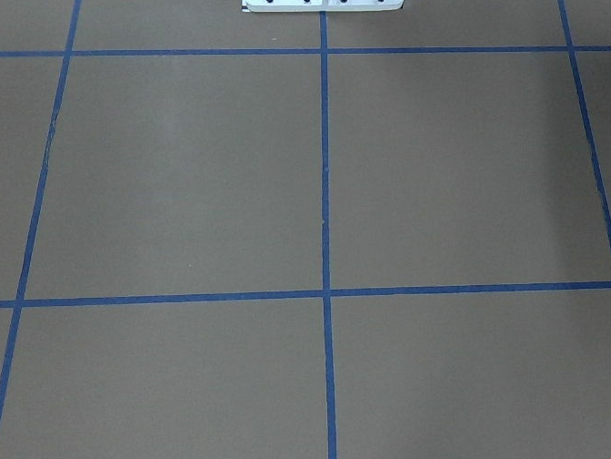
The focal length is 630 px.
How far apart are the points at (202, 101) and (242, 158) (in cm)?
11.5
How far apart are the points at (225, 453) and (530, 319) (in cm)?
42.1
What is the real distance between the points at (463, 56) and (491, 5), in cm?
12.0
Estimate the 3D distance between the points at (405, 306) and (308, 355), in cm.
14.1
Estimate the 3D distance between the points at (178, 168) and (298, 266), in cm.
22.8
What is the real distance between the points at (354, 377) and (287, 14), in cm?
58.9
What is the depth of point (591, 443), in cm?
77.2
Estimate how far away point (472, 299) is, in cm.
84.2
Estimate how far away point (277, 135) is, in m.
0.927
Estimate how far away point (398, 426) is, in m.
0.769
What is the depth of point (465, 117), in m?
0.961
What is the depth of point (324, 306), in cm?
82.6
